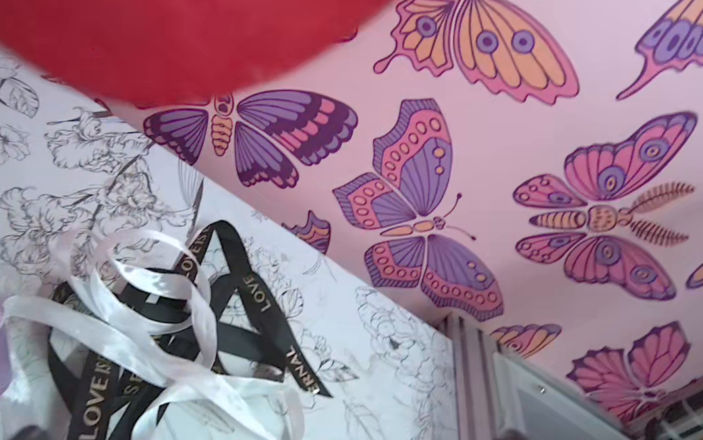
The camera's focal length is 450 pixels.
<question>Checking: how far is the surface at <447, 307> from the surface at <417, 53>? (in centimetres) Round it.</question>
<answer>32</answer>
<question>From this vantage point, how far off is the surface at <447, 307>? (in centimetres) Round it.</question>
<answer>65</answer>
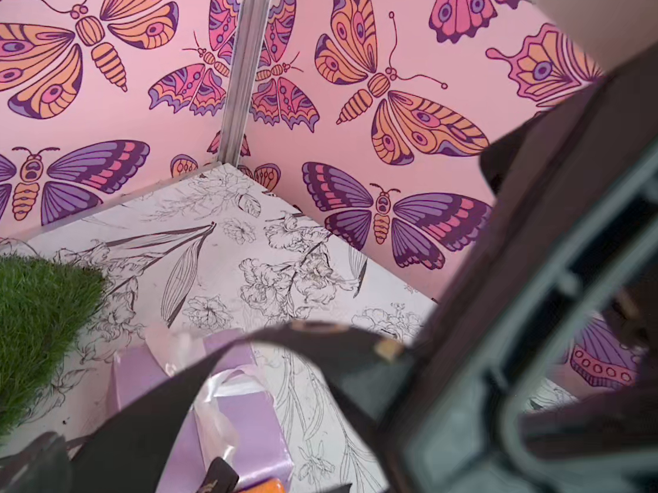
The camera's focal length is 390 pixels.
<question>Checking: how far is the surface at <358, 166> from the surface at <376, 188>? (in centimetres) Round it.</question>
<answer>5</answer>
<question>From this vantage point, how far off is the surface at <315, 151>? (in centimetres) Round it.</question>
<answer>73</answer>
